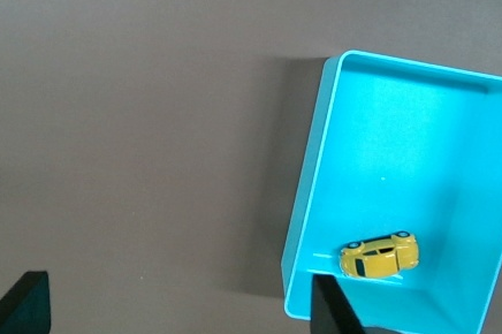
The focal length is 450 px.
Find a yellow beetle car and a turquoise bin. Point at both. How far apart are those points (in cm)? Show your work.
Yellow beetle car: pixel (374, 258), depth ~ 58.5 cm
Turquoise bin: pixel (423, 149), depth ~ 59.4 cm
Offset across the image ~ 15.9 cm
Depth offset = 59.4 - 58.5 = 0.9 cm
Total distance = sqrt(offset across the image**2 + depth offset**2) = sqrt(15.9**2 + 0.9**2) = 15.9 cm
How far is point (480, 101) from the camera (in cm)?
58.3
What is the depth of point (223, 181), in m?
0.602
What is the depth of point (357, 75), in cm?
57.7
